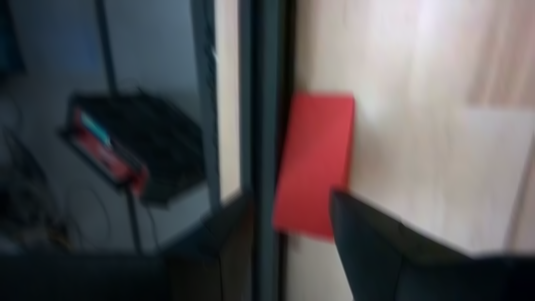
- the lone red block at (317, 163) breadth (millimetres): 29
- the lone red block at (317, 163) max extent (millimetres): 62
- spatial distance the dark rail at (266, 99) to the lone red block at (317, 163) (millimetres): 36
